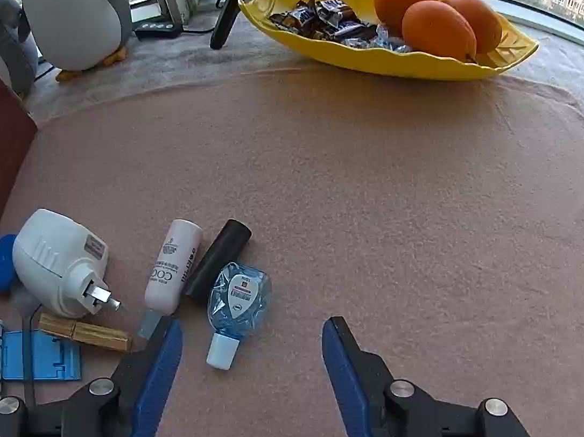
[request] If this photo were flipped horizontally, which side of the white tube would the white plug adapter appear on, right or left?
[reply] Right.
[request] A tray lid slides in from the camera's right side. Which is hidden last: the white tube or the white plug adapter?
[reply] The white plug adapter.
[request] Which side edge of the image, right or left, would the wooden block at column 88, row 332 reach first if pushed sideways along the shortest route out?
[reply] Left.
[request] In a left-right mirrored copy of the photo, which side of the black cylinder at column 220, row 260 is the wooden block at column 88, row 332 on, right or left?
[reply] Right.
